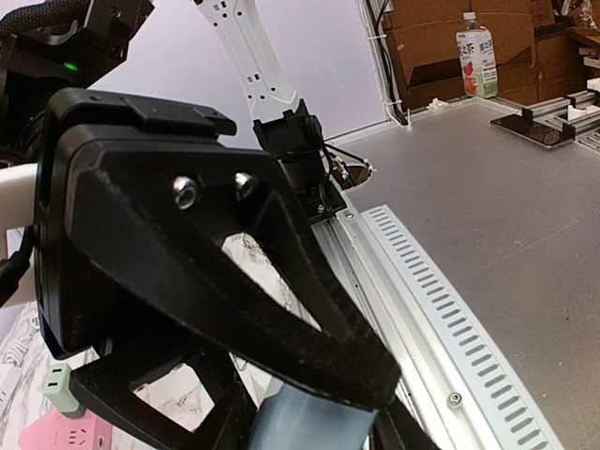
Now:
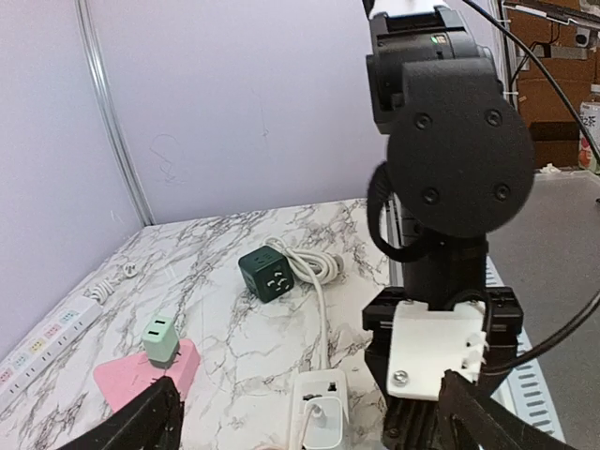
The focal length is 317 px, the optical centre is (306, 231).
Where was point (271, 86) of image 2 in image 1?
[129, 90]
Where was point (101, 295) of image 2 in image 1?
[16, 357]
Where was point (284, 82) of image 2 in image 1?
[141, 82]
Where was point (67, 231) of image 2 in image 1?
out of view
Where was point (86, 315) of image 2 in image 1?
[7, 383]
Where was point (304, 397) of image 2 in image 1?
hidden
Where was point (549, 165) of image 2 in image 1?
[435, 100]
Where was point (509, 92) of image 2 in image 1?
[376, 36]
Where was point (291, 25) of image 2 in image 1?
hidden
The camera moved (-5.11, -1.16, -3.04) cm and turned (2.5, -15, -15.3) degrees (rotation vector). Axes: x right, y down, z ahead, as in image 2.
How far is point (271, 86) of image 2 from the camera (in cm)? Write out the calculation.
Match in image 1: (129, 90)
Lens distortion: too large to triangulate
Estimated depth ≈ 67.4 cm
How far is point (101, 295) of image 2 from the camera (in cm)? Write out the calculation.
Match in image 1: (16, 357)
Lens distortion: too large to triangulate
Estimated depth ≈ 53.5 cm
